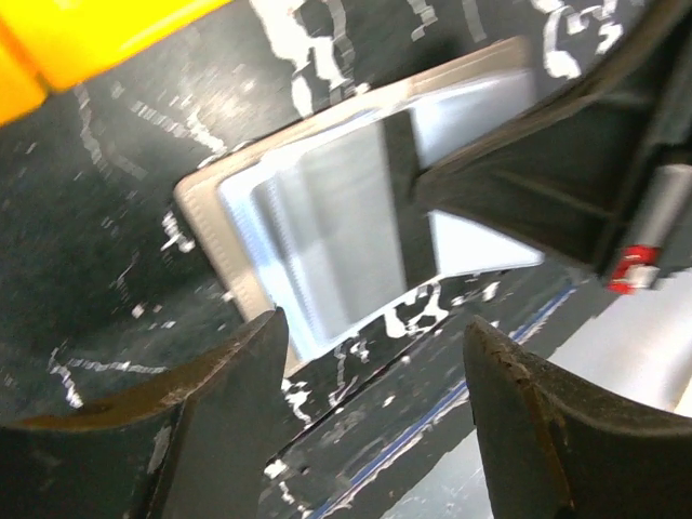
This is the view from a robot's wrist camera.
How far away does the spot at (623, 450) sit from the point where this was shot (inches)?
2.0

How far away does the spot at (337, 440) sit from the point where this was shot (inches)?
10.6

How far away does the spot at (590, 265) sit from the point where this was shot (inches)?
6.6

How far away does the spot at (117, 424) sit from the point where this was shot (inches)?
2.5

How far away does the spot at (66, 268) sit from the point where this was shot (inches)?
6.1

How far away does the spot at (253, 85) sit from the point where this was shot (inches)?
6.5

